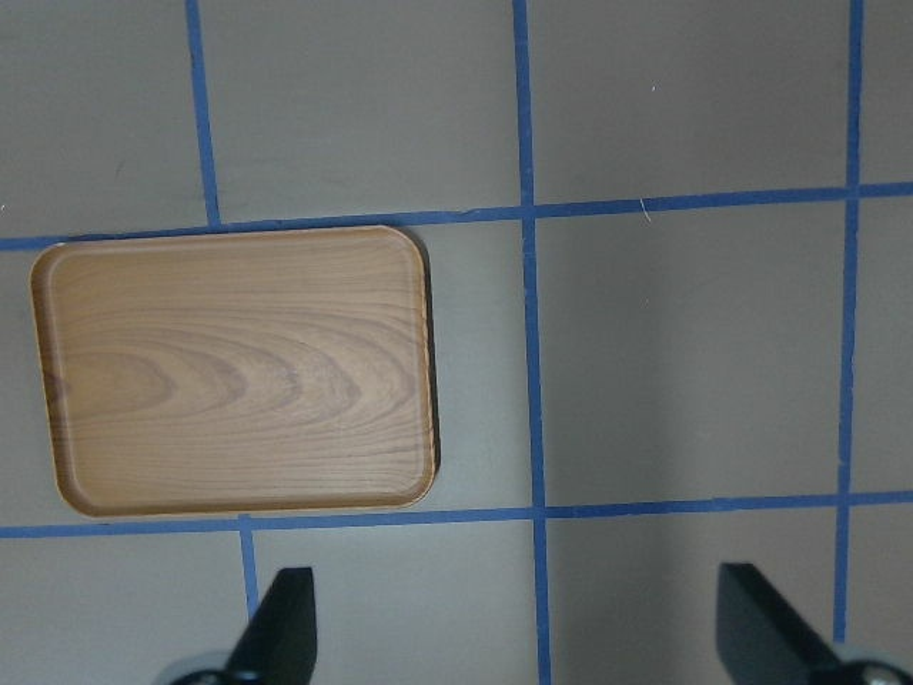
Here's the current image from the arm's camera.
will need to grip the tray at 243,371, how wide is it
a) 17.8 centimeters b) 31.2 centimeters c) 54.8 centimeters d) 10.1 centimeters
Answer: b)
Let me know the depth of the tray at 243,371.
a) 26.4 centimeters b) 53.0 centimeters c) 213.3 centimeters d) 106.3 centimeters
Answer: b)
